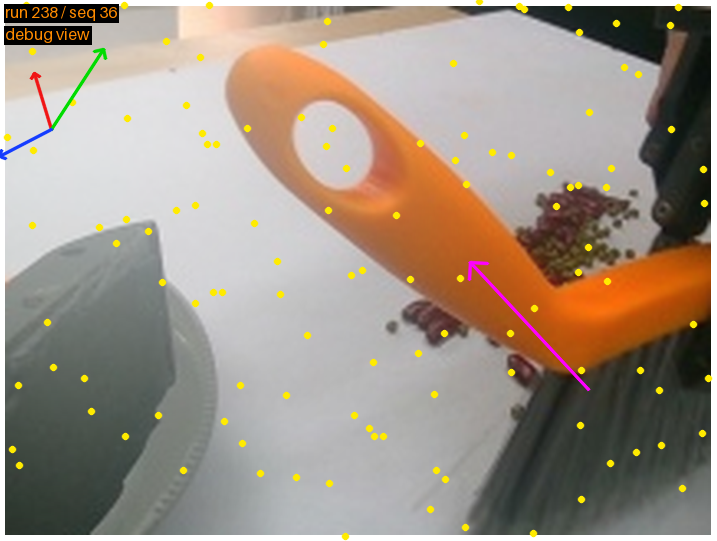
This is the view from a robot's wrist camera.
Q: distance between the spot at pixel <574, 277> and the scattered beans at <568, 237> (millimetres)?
Roughly 34 mm.
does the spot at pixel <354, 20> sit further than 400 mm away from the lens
Yes.
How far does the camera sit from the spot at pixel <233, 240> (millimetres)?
Roughly 323 mm.
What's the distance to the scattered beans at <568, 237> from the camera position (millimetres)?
Roughly 348 mm.
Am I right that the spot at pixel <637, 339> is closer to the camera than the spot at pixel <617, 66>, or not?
Yes.
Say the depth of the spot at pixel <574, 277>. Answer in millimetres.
Roughly 321 mm.
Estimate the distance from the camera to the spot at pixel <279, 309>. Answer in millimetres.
Roughly 286 mm.
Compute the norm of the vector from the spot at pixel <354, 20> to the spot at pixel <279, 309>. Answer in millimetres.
Roughly 457 mm.
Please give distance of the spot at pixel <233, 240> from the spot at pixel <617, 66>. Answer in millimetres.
Roughly 438 mm.
